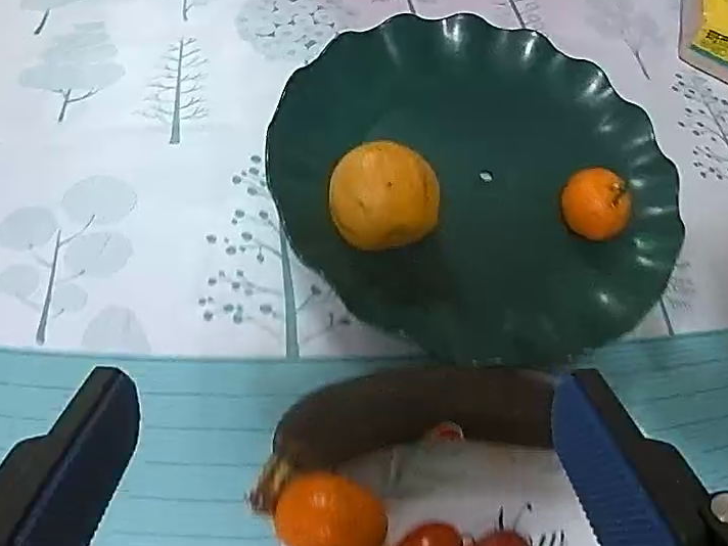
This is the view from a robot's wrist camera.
**So between the green plate at (497,107) and the large yellow orange at (383,186), which one is the smaller item in reality?**
the large yellow orange

**When the green plate at (497,107) is the comparison point, does the white plate at (474,486) sit farther from the camera or closer to it?**
closer

**which way would the white plate at (474,486) have to go, left or right, to be in the middle of the frame horizontally?**
left

**Going by the photo, to move the green plate at (497,107) to where the large yellow orange at (383,186) is, would you go right or left?**
left

**Picture-wise, is the green plate at (497,107) up or down from the white plate at (474,486)?**
up

**The large yellow orange at (383,186) won't move. To reach it, does the white plate at (474,486) go up or down in the image?**
up

